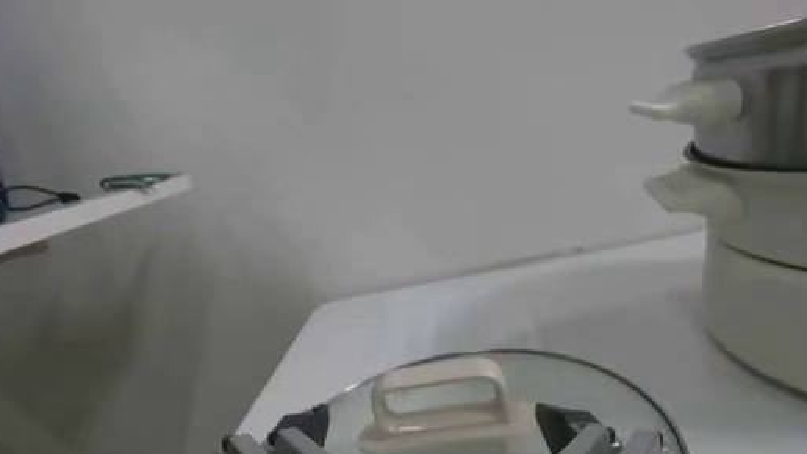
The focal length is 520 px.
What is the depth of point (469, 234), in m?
0.68
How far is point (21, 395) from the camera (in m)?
0.85
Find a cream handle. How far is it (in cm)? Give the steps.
Position in the image: (444, 373)
Opposite edges: (373, 401), (505, 388)
Span in pixels = √((505 - 373)² + (401 - 388)²) = 133 px
Physical span ≈ 8.4 cm
Distance from the camera = focal length · physical span / span in pixels = 520 · 8.4 / 133 = 32.8 cm
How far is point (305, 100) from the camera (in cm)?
64.5
